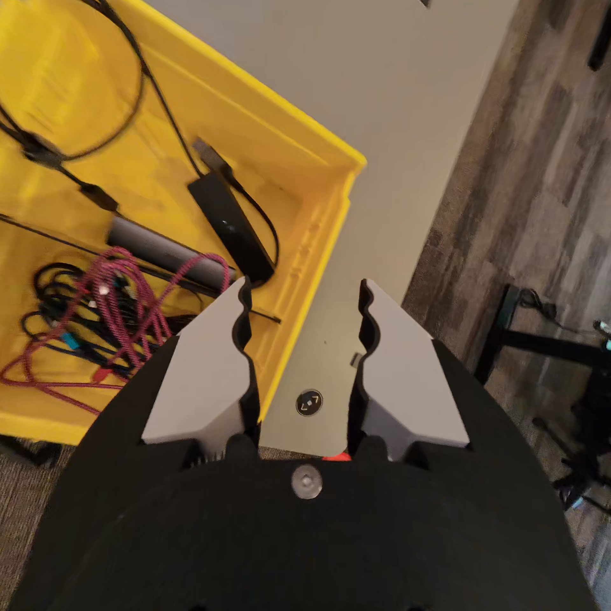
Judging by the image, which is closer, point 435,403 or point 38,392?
point 435,403

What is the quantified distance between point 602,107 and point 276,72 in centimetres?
225.0

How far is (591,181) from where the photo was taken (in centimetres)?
149.2

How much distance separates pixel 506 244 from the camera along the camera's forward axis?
133.7 cm

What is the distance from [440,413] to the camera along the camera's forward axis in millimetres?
67

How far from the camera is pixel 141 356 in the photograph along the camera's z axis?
0.238 m

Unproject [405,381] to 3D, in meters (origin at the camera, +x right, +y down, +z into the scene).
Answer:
(0.029, 0.022, 0.075)

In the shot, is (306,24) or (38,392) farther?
(306,24)

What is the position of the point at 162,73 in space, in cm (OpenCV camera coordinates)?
(-10.4, -16.8, 18.6)

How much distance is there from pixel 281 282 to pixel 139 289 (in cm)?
11.8

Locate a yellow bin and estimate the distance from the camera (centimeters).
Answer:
(231, 109), 19.8 centimeters

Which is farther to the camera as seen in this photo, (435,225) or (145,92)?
(435,225)

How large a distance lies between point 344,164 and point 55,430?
305mm

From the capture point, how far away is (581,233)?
1.515 metres

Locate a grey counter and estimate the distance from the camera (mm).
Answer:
(330,99), 285 mm

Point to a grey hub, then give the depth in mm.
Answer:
(158, 244), 235 mm

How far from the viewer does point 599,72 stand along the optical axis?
1.408 meters

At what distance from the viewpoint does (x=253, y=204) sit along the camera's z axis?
0.876 feet

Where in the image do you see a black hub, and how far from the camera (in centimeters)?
[231, 228], 23.6 centimeters

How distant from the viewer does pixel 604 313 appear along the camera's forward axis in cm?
168.3

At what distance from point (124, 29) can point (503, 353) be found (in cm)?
180.5
